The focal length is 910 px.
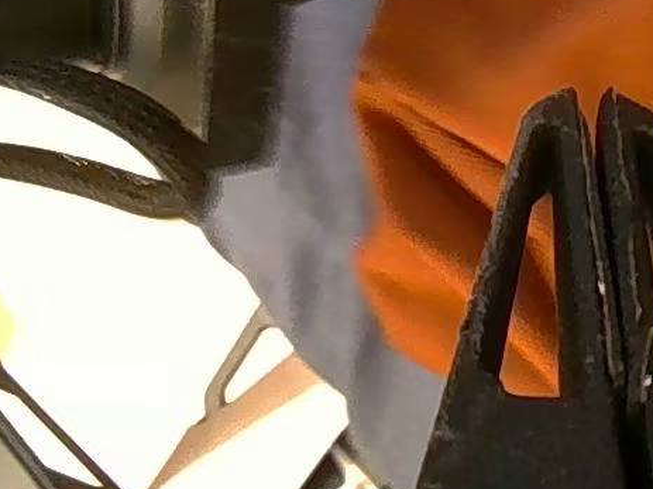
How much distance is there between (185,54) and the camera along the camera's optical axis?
179mm

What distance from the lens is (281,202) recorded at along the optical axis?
0.32 meters

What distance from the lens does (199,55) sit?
0.583ft

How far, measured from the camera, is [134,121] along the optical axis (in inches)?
6.71

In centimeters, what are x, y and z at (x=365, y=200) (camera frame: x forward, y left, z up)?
(29.0, -1.3, 1.4)

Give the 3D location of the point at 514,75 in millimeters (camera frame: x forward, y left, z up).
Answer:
(215, -45, 41)

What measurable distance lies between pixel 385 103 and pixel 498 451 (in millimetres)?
178

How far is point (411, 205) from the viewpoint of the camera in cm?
25.0

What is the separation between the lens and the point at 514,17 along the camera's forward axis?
0.21 m

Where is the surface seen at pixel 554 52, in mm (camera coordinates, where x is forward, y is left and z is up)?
(206, -53, 45)

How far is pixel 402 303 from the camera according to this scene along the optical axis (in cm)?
26.8

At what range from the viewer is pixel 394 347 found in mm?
294

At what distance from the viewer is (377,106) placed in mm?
253
